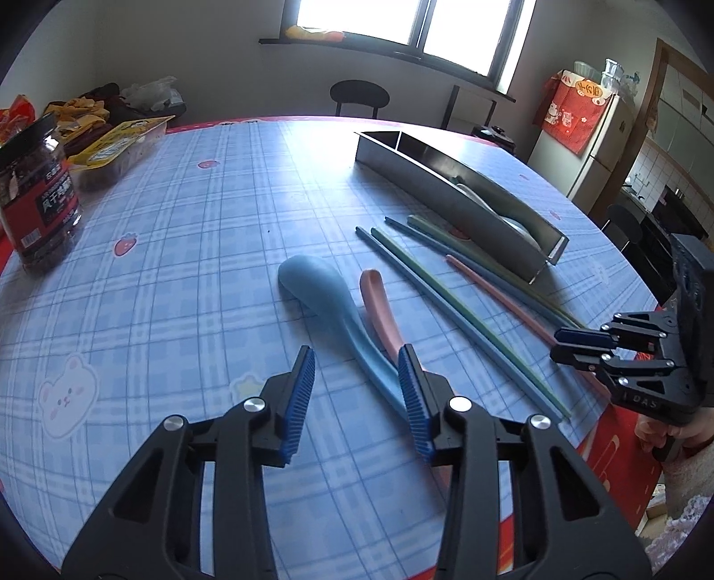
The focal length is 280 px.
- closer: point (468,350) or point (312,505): point (312,505)
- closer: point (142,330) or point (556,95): point (142,330)
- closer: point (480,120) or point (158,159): point (158,159)
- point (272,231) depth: 21.7 centimetres
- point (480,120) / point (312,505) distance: 190.7 centimetres
